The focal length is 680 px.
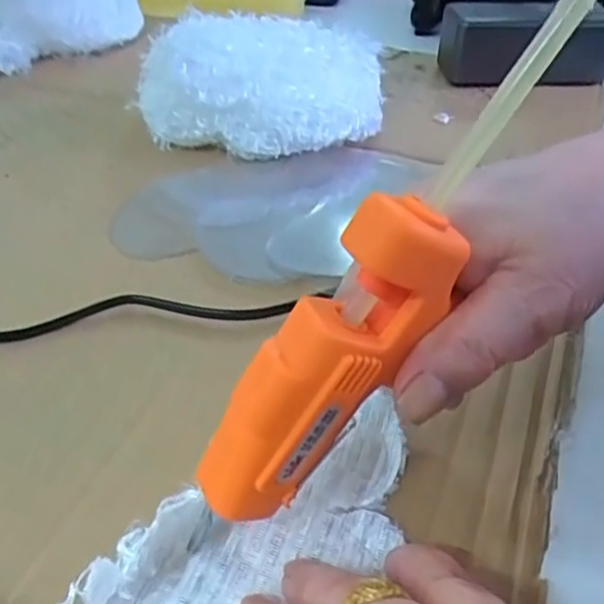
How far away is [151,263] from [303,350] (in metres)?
0.20

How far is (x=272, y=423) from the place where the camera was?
0.19 m

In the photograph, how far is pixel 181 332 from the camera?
12.55 inches

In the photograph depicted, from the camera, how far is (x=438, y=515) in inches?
9.59

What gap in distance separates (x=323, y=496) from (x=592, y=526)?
0.329 ft

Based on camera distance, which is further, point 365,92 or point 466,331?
point 365,92

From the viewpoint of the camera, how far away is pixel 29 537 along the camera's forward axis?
241 mm

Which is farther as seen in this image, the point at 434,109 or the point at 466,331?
the point at 434,109

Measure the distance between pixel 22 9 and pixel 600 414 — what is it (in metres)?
0.54

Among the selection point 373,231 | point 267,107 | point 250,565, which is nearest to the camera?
point 373,231

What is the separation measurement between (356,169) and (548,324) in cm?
26.8

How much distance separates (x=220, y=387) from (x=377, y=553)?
0.10 metres

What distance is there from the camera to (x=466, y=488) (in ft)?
0.83

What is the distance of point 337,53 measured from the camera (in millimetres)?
458

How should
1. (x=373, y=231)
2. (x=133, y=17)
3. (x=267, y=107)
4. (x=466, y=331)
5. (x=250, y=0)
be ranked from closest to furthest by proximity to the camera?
(x=373, y=231), (x=466, y=331), (x=267, y=107), (x=133, y=17), (x=250, y=0)

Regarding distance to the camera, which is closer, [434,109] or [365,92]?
[365,92]

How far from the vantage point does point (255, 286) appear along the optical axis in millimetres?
343

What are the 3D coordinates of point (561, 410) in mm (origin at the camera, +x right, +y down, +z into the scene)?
(110, 46, 288)

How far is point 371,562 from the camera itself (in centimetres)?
22.9

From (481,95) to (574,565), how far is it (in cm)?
40.3

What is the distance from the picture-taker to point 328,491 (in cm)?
25.1

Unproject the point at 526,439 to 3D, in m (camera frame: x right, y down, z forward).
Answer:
(0.091, 0.055, 0.274)

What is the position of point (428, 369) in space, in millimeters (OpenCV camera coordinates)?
(37, 20, 200)
